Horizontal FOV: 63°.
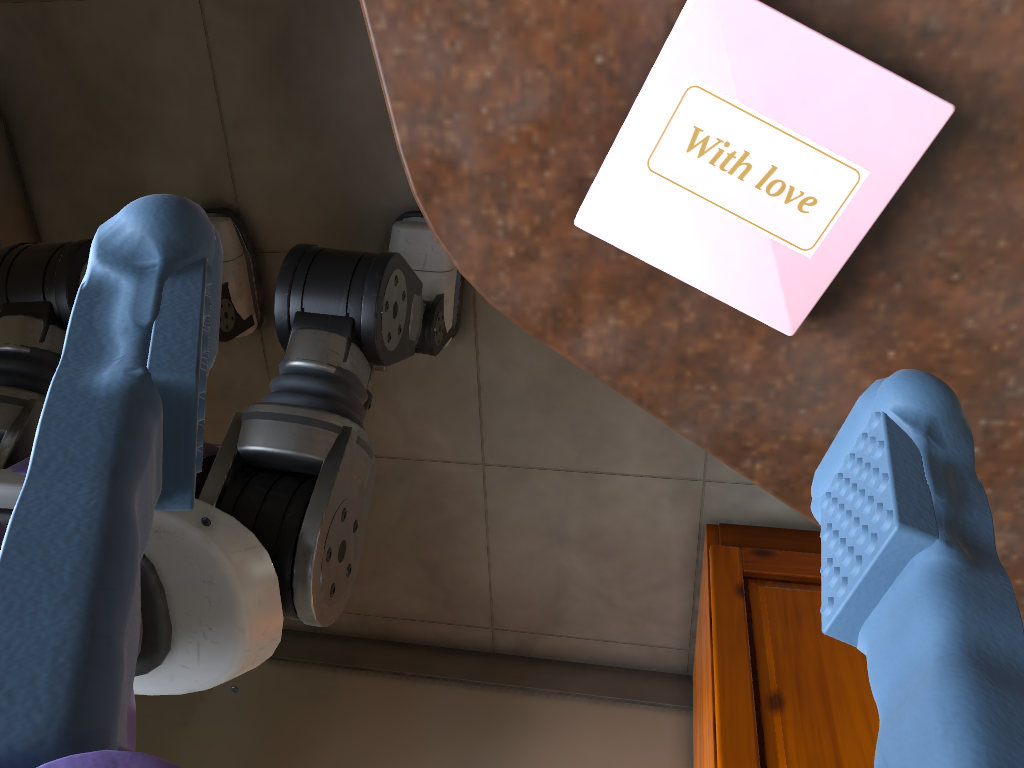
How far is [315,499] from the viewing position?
29.69 inches

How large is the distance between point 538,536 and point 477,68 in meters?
1.152

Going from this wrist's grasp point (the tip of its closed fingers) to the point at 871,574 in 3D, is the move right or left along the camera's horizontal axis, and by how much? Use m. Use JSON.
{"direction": "right", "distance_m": 0.042}

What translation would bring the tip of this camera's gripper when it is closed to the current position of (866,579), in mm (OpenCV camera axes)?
(41, 30, -27)

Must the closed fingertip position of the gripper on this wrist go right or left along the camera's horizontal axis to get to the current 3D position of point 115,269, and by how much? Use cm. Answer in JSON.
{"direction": "left", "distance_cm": 5.6}

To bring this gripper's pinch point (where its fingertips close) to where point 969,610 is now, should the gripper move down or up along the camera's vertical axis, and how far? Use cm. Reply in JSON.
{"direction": "down", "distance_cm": 3.0}

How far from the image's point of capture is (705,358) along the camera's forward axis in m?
0.392

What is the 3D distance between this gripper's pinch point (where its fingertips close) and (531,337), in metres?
1.132

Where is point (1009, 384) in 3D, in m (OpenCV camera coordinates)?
(0.222, 0.000, 0.371)

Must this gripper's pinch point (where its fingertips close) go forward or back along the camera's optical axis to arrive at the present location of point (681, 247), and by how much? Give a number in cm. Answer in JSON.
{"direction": "forward", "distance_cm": 21.4}

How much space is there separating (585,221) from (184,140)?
41.54 inches

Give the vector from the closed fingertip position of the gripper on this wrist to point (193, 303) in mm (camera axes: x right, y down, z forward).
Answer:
(-45, -6, -31)

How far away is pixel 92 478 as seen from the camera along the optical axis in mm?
81

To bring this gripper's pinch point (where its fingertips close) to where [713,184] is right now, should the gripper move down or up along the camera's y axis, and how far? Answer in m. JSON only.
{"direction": "up", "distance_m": 0.077}

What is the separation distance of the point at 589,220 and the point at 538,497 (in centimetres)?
107.5

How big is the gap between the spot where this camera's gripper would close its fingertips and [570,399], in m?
1.169

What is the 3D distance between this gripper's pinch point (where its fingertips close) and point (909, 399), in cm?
5.6

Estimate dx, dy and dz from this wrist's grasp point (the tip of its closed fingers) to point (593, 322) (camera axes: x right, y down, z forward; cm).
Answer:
(3.4, -2.5, 25.9)

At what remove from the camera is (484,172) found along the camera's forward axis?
37.2cm

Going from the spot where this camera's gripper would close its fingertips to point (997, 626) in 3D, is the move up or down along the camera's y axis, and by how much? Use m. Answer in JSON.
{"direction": "down", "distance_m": 0.032}
